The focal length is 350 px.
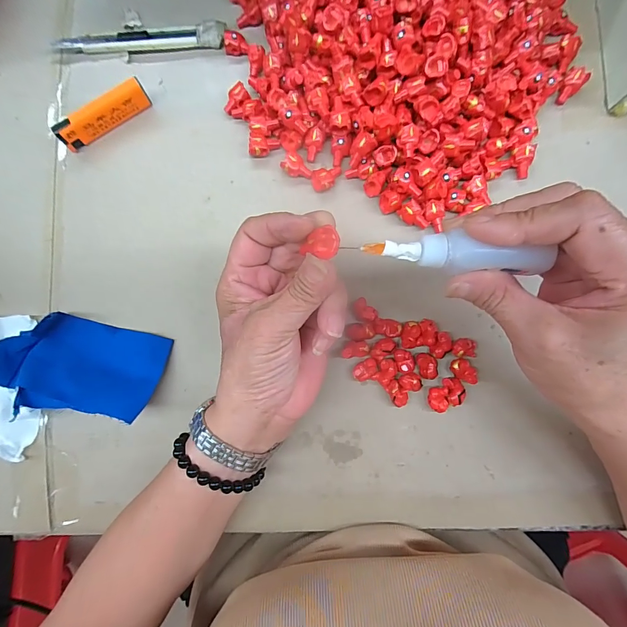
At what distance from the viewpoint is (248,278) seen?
20.9 cm

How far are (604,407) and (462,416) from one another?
0.316ft

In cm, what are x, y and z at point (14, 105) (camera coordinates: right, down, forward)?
(-26.9, -18.7, 32.1)

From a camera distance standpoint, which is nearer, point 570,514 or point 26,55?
point 570,514

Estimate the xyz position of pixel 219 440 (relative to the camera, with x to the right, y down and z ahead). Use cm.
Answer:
(-5.8, 7.8, 21.1)

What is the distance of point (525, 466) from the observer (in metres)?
0.26

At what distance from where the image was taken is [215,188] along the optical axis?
0.30 m

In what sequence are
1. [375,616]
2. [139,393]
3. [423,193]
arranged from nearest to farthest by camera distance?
[375,616]
[139,393]
[423,193]

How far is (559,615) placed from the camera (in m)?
0.20

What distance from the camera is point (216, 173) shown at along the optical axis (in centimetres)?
30.3

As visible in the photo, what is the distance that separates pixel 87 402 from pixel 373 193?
267 mm

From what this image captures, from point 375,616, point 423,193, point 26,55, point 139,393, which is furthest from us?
point 26,55

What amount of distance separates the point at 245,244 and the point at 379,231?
0.13m

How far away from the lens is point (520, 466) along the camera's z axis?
25.8 cm

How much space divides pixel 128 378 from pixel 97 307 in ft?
0.24

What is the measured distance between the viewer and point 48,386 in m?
0.24

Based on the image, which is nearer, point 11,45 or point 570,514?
point 570,514

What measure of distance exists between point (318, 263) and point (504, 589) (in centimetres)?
22.7

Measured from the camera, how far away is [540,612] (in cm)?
19.6

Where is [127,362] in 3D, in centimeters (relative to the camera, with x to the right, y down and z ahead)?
(-14.3, 3.8, 26.5)

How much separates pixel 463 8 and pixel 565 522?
400 millimetres

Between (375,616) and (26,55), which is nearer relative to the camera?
(375,616)

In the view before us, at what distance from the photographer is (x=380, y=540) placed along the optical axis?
0.25 meters
